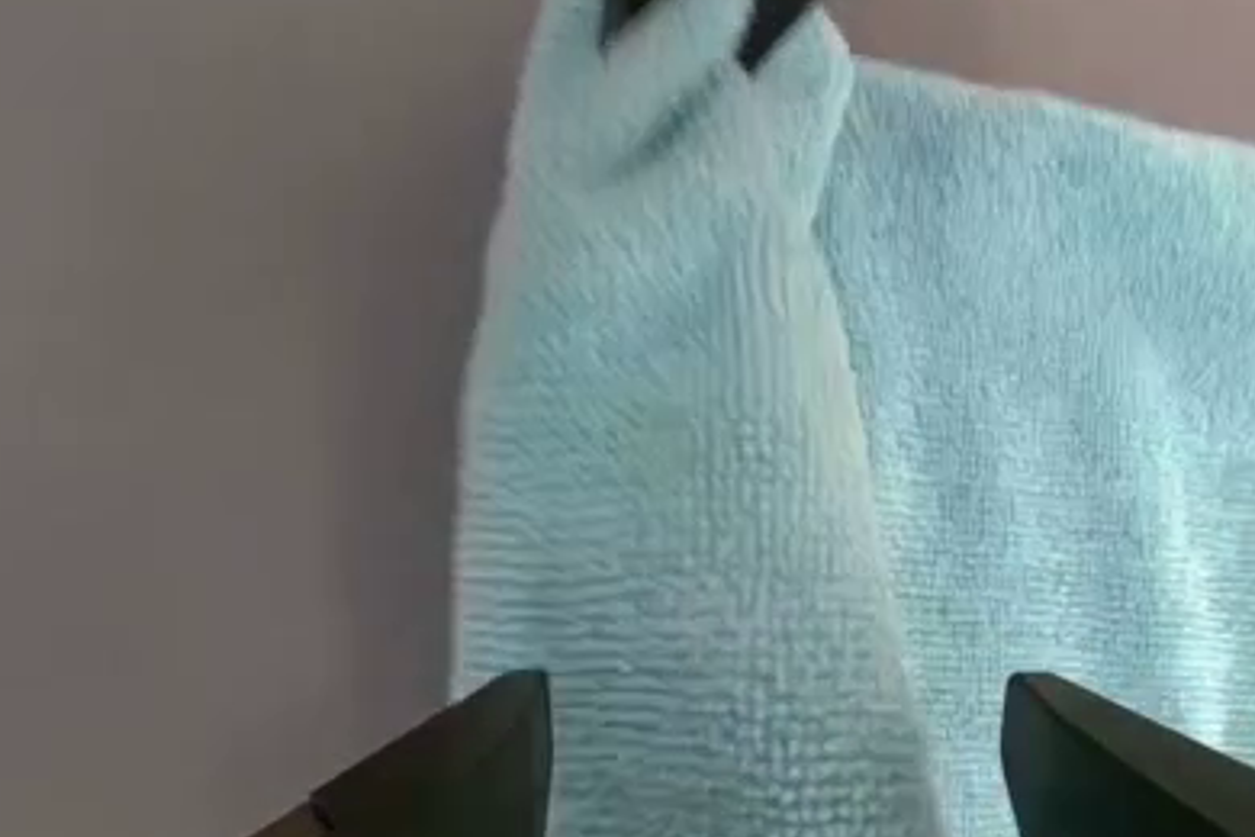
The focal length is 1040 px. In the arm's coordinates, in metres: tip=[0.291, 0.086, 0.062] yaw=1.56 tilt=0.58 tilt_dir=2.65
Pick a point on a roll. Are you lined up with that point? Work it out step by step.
Roll: pixel (703, 600)
Where the gripper would land: (730, 713)
Offset right in the picture ≈ -0.002 m
Offset up in the picture ≈ 0.014 m
Picture right, in the arm's axes = (cos(yaw), sin(yaw)) = (cos(1.56), sin(1.56)) = (0.011, 1.000)
Picture up, in the arm's axes = (-sin(yaw), cos(yaw)) = (-1.000, 0.011)
Move = offset right × picture right + offset up × picture up = -0.002 × (0.011, 1.000) + 0.014 × (-1.000, 0.011) = (-0.014, -0.002) m
Goal = tip + move = (0.291, 0.086) + (-0.014, -0.002) = (0.277, 0.084) m
Length of the move = √((-0.014)² + (-0.002)²) = 0.014 m
Lined up (within 0.02 m)? 0.014 < 0.02, so yes
